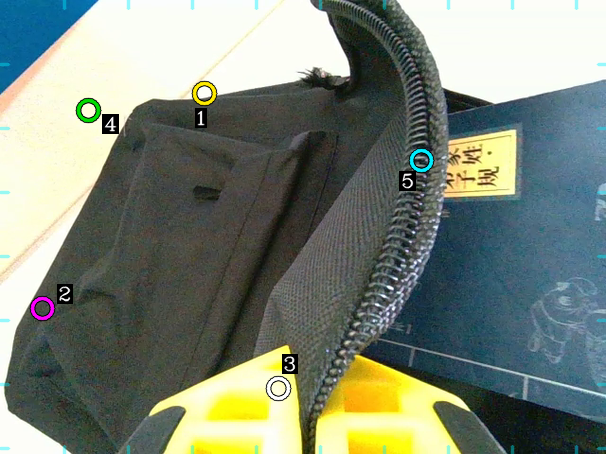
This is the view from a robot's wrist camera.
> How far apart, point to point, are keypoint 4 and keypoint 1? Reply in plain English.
0.138 metres or so.
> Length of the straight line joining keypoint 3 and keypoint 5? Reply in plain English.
Best guess: 0.052 metres.
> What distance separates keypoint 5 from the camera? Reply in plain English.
Somewhere near 0.075 metres.
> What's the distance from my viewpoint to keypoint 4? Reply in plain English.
About 0.444 metres from the camera.
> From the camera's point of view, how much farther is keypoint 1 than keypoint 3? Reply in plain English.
Estimated 0.403 metres.
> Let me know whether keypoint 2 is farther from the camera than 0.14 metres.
yes
